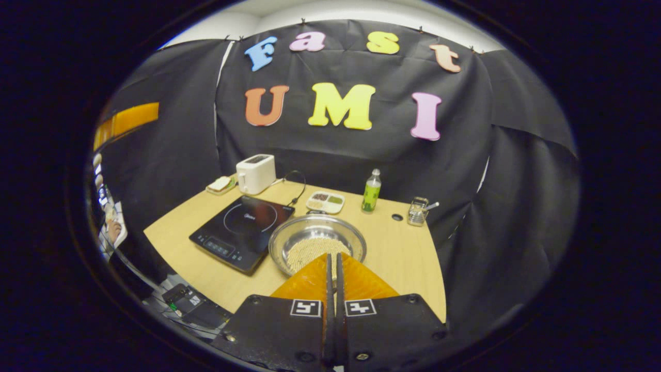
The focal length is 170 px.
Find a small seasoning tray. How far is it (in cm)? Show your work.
Position in the image: (325, 202)
Edges: (308, 199), (343, 205)
Apparent size = √((343 − 308)² + (205 − 199)²) = 36 px
True size ≈ 16.1 cm
Depth = focal length × true size / apparent size = 170 × 16.1 / 36 = 76.0 cm
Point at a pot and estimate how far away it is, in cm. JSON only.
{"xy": [317, 242], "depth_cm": 52.9}
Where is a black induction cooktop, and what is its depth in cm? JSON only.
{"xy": [241, 225], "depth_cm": 48.3}
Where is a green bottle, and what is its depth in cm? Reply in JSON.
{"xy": [371, 191], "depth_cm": 66.5}
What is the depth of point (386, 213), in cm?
73.2
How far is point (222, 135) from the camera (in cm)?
95.6
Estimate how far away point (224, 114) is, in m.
0.852
